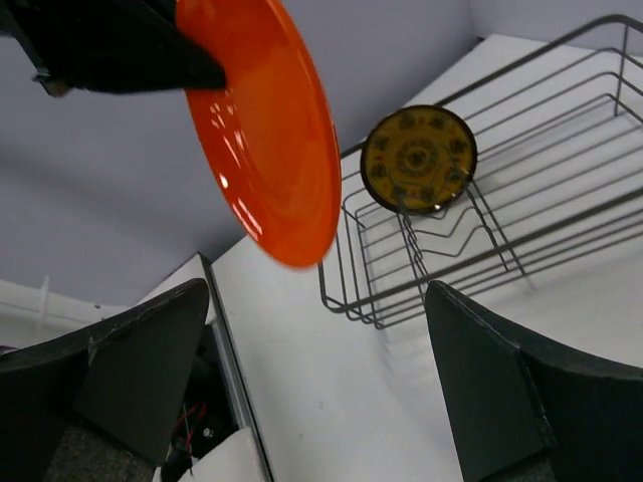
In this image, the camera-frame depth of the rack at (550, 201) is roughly 0.46 m.
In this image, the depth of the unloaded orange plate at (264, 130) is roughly 0.21 m.
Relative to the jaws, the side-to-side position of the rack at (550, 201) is 0.26 m to the right.
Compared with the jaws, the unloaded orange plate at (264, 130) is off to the left.
